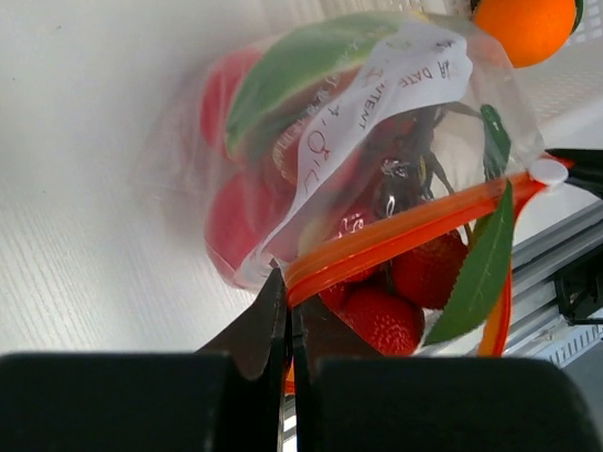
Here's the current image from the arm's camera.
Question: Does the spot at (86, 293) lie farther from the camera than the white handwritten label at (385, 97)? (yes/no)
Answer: yes

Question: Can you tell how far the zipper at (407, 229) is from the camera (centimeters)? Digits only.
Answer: 14.0

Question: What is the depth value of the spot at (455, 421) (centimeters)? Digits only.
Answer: 3.1

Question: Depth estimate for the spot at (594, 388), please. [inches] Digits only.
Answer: 21.5

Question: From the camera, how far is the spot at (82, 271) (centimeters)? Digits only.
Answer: 29.7

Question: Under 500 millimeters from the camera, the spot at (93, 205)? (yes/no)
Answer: yes

